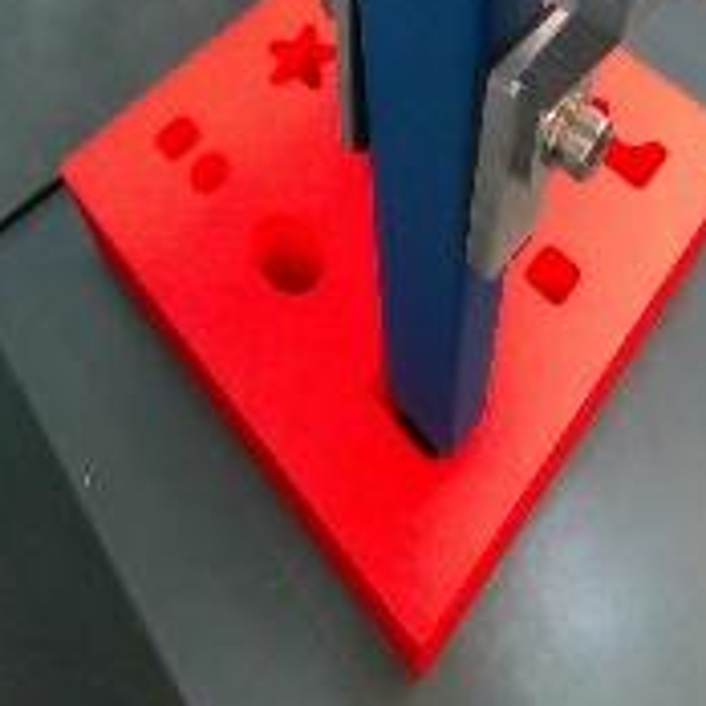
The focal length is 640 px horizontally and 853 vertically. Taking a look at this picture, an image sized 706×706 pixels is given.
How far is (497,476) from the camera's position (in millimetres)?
226

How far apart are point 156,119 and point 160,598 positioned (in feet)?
0.539

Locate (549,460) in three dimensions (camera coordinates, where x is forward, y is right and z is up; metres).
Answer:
(0.235, 0.074, -0.030)

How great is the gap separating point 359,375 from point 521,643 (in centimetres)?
10.1

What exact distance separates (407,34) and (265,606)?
195mm

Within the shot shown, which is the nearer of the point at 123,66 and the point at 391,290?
the point at 391,290

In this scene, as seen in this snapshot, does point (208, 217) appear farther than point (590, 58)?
Yes

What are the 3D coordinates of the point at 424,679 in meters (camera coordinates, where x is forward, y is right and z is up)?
(0.248, 0.028, -0.094)

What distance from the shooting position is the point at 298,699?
250 mm

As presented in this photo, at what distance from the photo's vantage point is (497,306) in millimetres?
181

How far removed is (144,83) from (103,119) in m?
0.028

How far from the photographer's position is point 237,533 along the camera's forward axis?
0.276 meters

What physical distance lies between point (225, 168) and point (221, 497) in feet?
0.372

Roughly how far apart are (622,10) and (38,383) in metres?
0.295

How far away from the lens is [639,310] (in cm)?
24.8

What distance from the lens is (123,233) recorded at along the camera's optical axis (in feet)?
0.922

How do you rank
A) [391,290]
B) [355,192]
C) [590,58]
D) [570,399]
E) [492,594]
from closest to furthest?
1. [590,58]
2. [391,290]
3. [570,399]
4. [492,594]
5. [355,192]

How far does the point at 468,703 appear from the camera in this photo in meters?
0.244

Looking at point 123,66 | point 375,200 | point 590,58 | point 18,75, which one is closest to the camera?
point 590,58

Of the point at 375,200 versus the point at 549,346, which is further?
the point at 549,346

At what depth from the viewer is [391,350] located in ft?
0.687

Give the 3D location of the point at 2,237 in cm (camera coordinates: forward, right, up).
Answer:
(35.1, -18.9, 4.7)

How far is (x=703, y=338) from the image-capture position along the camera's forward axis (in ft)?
0.967
